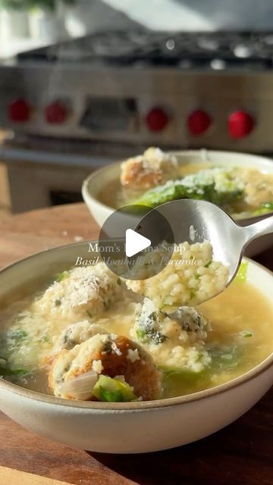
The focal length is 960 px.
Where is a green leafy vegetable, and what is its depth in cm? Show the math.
Position in the image: (196, 189)
Opposite edges: (134, 201), (235, 183)
Size in the image = √((235 − 134)² + (201 − 183)²) = 103 px
True size ≈ 7.0 cm
Depth = focal length × true size / size in the image = 960 × 7.0 / 103 = 65.2 cm
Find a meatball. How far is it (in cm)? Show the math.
Position in the image: (107, 364)
Opposite edges: (52, 363), (156, 368)
Size in the image = √((156 − 52)² + (368 − 363)²) = 104 px
True size ≈ 4.7 cm
Depth = focal length × true size / size in the image = 960 × 4.7 / 104 = 43.4 cm
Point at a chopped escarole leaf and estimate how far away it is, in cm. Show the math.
Position in the image: (113, 390)
Opposite edges: (94, 386), (136, 396)
Size in the image = √((136 − 94)² + (396 − 386)²) = 43 px
True size ≈ 1.9 cm
Depth = focal length × true size / size in the image = 960 × 1.9 / 43 = 42.4 cm
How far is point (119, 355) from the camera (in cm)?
43.0
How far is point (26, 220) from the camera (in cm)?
72.7
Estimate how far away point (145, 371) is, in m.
0.433
